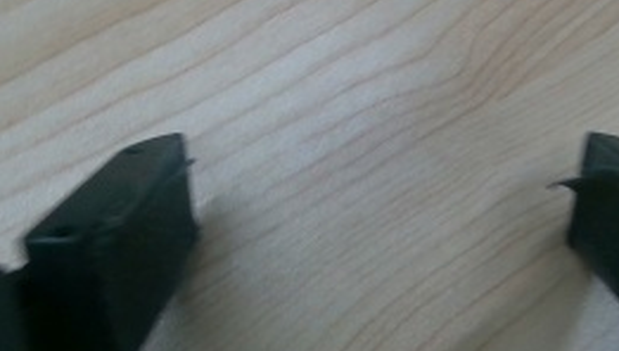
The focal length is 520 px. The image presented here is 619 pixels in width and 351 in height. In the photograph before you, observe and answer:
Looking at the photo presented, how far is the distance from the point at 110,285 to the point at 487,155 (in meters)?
0.08

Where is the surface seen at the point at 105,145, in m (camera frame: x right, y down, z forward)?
(-0.044, -0.006, 0.115)

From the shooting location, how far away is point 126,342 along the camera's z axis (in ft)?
0.23

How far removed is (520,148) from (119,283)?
8.5 cm

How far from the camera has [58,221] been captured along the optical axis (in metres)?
0.07

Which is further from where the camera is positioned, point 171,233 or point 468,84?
point 468,84

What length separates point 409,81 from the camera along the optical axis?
0.12 meters

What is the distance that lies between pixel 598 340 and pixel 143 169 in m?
0.09

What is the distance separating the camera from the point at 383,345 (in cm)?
9.6

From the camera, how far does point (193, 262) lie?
0.342 feet

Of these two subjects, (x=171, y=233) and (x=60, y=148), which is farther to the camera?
(x=60, y=148)

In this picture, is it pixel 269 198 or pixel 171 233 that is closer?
pixel 171 233

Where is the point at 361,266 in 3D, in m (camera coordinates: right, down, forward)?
(0.011, 0.018, 0.102)

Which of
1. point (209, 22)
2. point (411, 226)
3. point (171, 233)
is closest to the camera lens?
point (171, 233)

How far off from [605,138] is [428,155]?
3.8 centimetres

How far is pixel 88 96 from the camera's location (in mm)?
121

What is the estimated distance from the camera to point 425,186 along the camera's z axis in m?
0.11

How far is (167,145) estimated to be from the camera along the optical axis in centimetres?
8.9

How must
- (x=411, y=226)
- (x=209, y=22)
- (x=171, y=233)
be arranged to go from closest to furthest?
(x=171, y=233), (x=411, y=226), (x=209, y=22)

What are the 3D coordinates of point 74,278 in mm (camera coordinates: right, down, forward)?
(-28, 13, 65)

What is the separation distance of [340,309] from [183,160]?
0.133 ft

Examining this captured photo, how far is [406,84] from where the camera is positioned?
0.12 meters

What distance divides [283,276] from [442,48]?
6.6 centimetres
